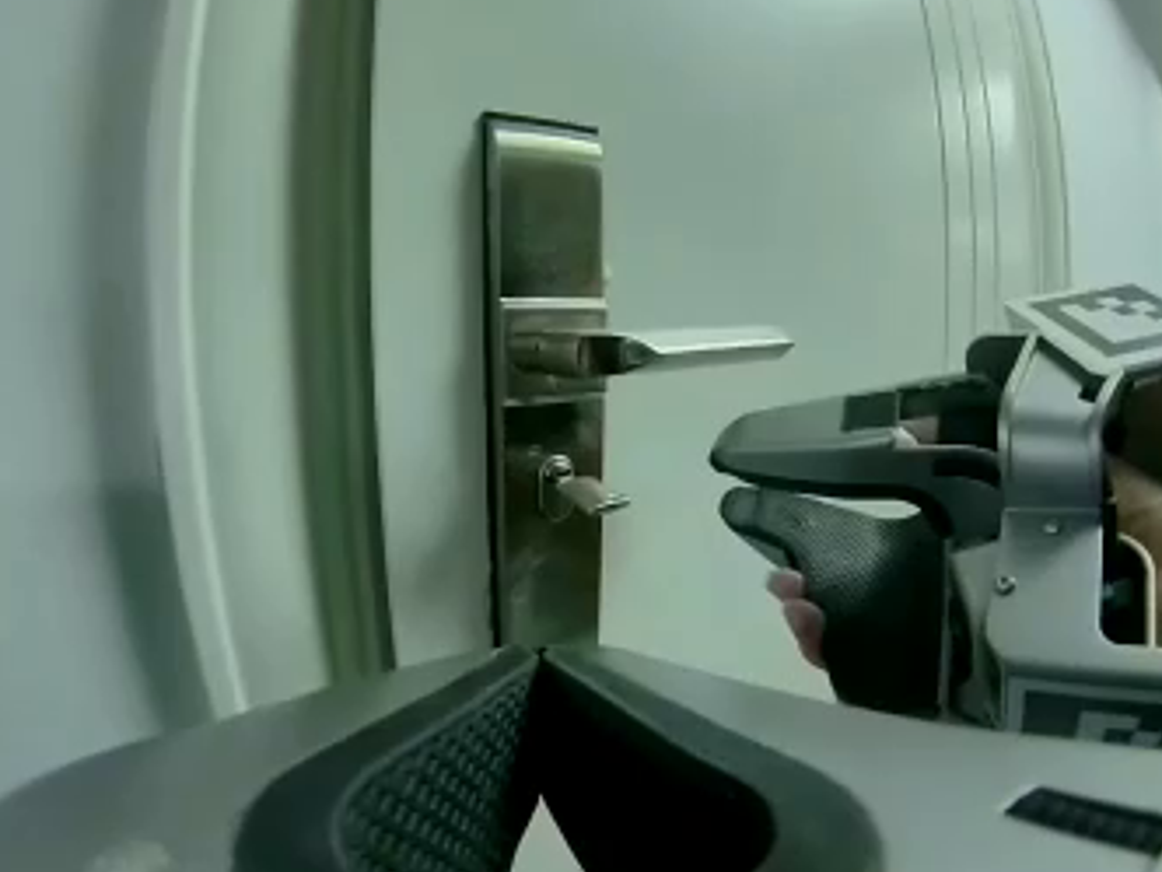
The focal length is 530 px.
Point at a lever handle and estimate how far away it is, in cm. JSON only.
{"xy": [540, 351], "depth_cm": 27.5}
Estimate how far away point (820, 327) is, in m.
0.380
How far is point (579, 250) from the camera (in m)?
0.280
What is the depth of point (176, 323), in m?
0.233
